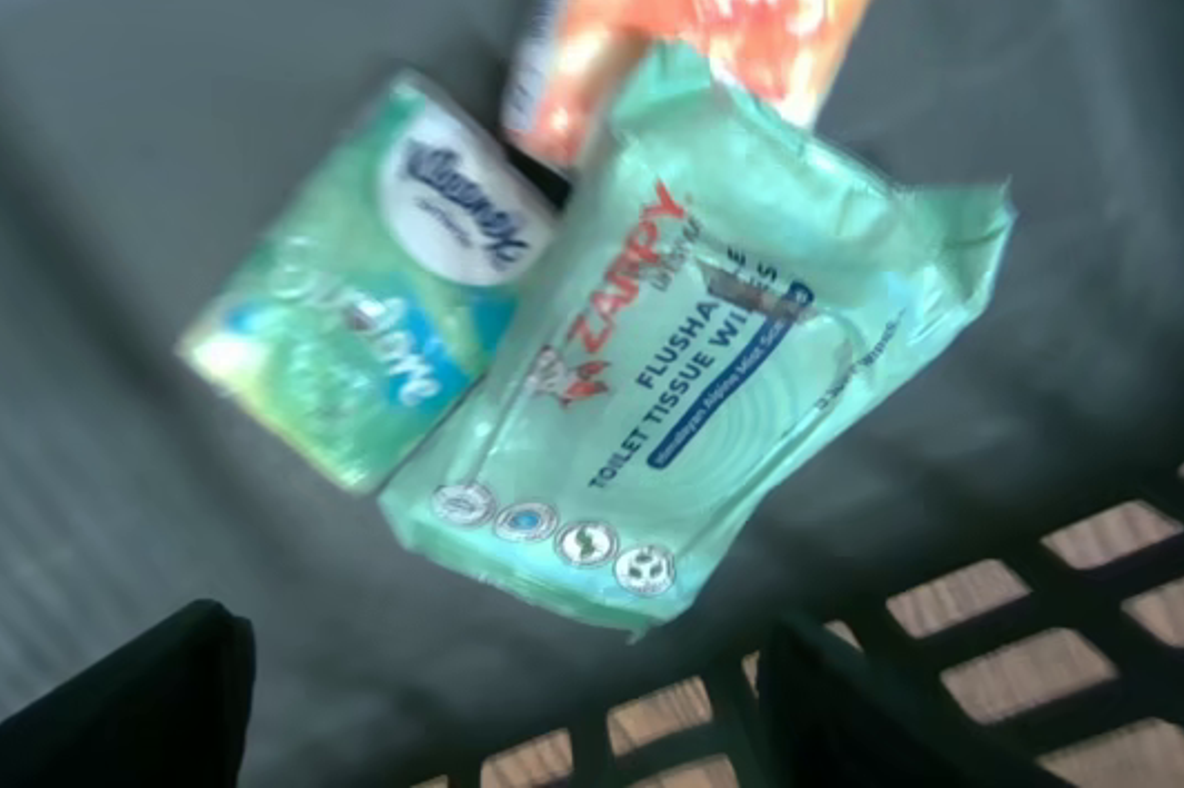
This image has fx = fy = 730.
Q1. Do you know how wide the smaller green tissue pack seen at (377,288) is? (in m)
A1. 0.05m

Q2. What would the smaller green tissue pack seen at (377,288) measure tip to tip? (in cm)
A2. 8cm

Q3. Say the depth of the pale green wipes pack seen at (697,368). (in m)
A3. 0.14m

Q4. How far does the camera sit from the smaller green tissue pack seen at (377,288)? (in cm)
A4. 14cm

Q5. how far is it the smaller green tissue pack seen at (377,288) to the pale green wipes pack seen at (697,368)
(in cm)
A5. 6cm

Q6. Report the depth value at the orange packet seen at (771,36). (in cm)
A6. 13cm

